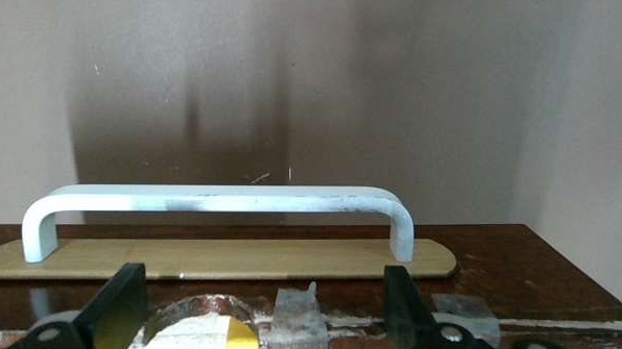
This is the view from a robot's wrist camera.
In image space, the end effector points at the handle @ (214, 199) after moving up.
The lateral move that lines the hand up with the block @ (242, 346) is 0.3 inches to the left.
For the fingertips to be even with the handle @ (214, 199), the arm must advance 1.1 inches.
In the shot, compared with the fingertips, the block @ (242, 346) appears lower.
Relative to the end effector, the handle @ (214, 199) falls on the left.
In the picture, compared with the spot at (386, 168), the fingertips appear lower.
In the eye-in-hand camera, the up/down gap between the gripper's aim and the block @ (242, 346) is 0.9 inches down.
